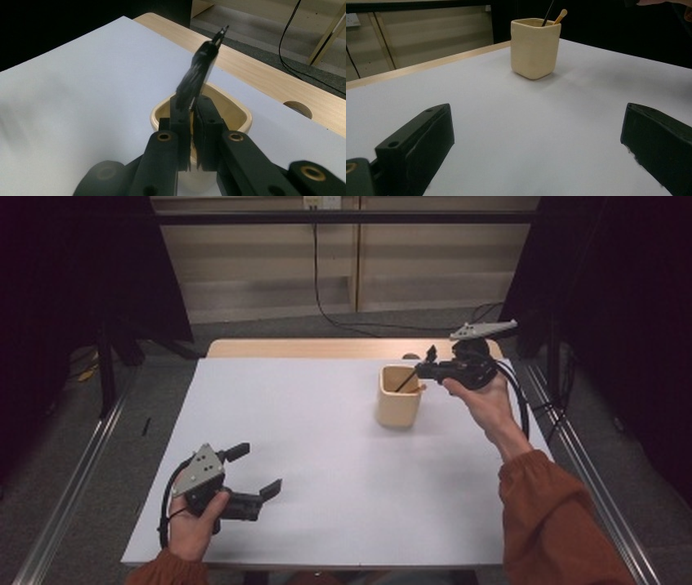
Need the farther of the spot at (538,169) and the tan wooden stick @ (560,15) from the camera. The tan wooden stick @ (560,15).
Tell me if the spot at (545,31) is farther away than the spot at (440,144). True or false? True.
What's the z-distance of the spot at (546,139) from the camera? 9.4 inches.
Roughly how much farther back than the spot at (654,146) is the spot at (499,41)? 56.8 inches.
